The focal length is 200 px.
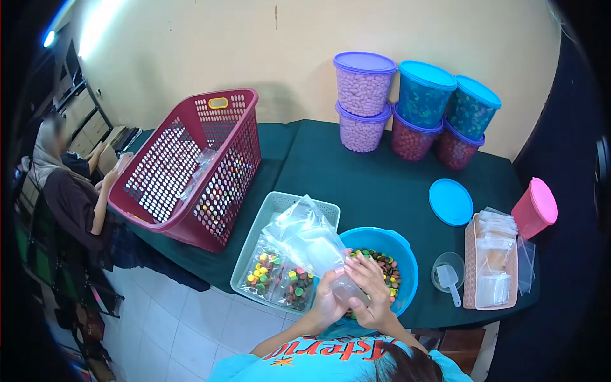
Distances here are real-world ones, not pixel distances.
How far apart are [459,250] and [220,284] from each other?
31.14 inches

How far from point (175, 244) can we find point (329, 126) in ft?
2.63

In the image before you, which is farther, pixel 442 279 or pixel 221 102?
pixel 221 102

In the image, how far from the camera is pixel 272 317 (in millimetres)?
1019

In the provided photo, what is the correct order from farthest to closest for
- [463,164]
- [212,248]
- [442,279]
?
1. [463,164]
2. [212,248]
3. [442,279]

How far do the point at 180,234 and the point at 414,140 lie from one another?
0.81 metres

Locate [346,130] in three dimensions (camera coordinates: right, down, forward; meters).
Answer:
(0.137, -0.205, 0.711)

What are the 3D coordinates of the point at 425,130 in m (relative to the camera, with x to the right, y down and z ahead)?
(0.413, -0.194, 0.592)

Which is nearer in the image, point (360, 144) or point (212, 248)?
point (212, 248)

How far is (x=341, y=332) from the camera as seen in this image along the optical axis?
12.26 inches

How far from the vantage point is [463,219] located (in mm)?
539

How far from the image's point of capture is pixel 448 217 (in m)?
0.55

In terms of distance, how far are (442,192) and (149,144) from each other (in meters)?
1.12

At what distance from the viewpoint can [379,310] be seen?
0.749ft

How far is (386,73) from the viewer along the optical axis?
0.49m

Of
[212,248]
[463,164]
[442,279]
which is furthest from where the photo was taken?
[463,164]

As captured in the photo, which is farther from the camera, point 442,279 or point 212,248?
point 212,248

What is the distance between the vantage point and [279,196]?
603 millimetres

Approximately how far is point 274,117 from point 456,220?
36.85 inches

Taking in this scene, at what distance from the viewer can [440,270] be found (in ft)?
1.47

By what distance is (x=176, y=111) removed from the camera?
0.66 metres

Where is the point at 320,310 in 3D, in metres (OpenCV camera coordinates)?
(0.015, 0.189, 0.251)

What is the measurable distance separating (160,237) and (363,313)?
71.2cm
